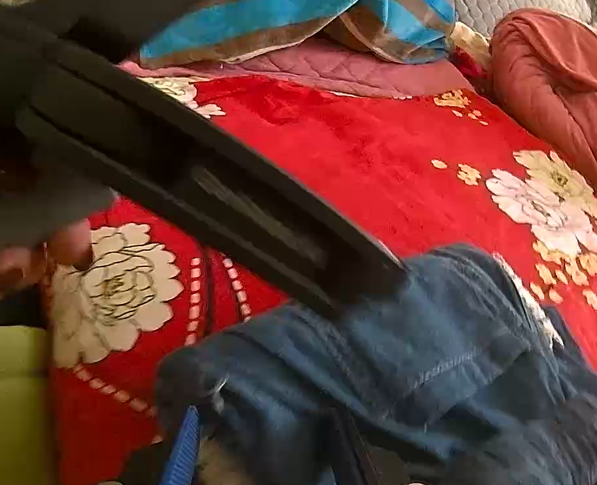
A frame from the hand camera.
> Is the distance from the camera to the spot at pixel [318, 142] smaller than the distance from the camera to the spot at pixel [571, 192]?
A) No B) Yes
B
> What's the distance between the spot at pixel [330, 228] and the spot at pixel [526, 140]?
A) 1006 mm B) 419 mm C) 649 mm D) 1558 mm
C
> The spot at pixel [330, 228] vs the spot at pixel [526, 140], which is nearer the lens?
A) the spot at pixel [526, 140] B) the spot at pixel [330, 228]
B
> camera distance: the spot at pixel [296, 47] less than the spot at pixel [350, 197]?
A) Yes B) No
B
